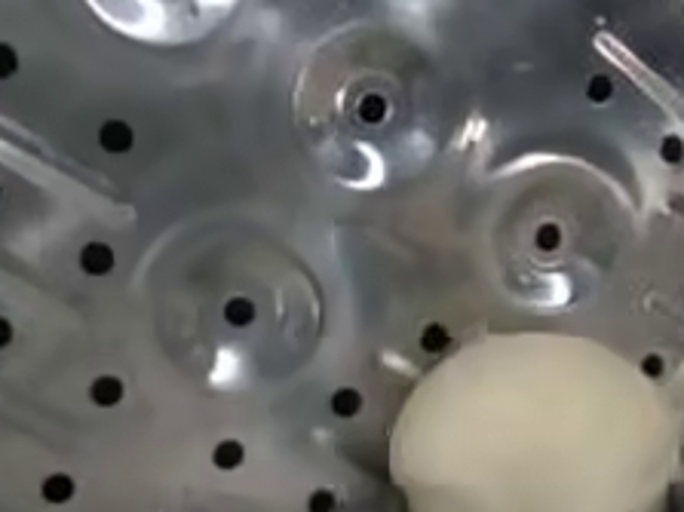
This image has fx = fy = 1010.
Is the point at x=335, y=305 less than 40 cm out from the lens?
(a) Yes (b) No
a
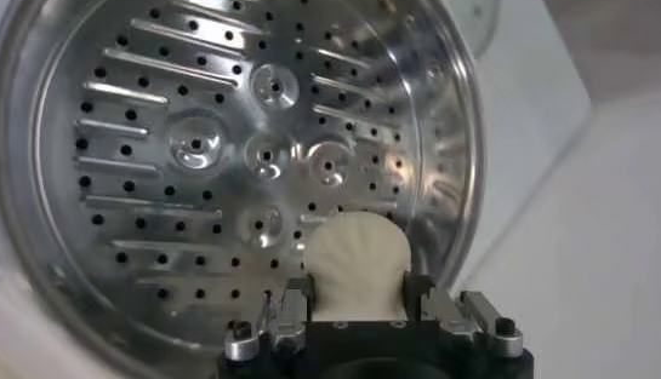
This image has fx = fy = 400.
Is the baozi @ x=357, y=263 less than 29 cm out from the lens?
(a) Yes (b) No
a
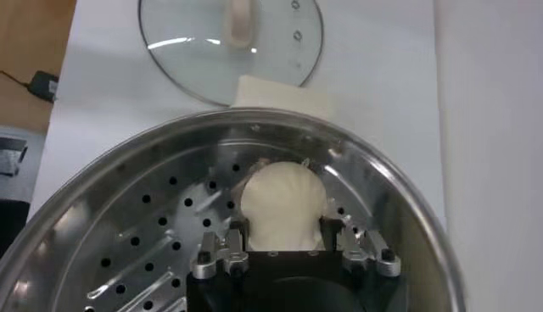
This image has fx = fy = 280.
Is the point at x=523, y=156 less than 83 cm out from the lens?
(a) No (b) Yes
b
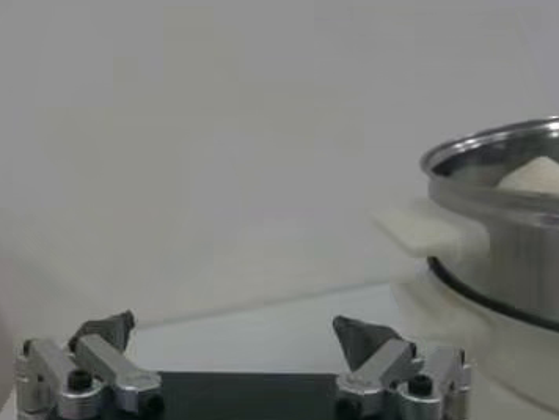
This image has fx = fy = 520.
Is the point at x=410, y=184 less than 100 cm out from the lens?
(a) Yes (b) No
a
